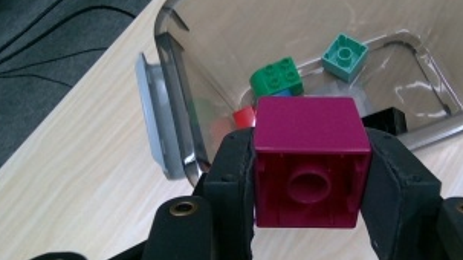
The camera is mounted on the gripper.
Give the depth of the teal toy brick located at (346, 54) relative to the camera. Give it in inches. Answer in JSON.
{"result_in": 12.4}

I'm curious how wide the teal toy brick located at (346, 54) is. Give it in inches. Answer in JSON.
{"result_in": 1.4}

